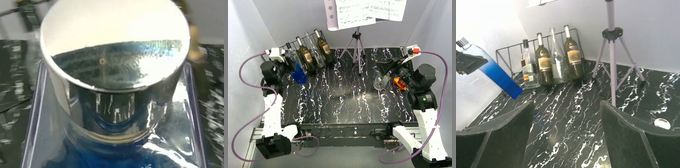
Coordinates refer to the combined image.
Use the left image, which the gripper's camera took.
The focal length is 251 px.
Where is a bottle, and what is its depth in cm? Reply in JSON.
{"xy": [111, 167], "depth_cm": 7.1}
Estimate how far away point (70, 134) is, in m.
0.074
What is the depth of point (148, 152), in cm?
7.3
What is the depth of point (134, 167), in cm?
7.1
